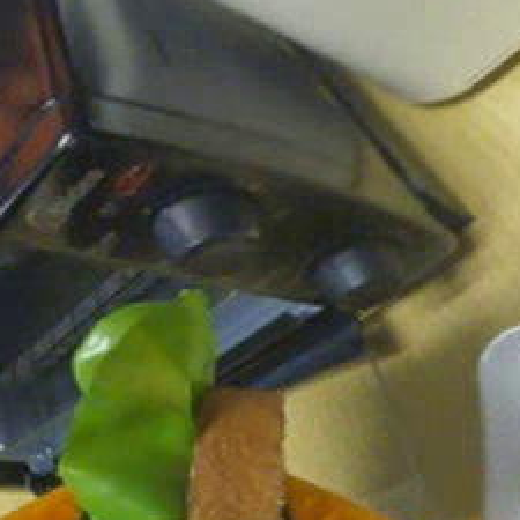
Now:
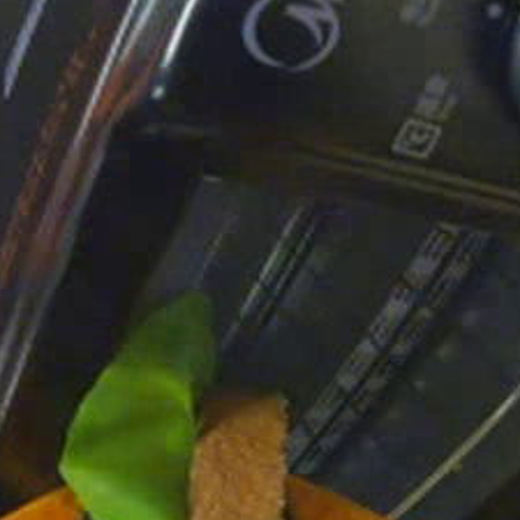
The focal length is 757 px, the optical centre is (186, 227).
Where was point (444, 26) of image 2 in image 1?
[134, 243]
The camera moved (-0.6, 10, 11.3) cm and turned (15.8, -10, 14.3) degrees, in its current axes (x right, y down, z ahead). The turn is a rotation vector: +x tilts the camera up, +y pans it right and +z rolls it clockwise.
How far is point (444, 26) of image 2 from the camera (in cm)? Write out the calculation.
Same point in image 1: (134, 243)
Lens distortion: too large to triangulate
Depth ~ 10.3 cm
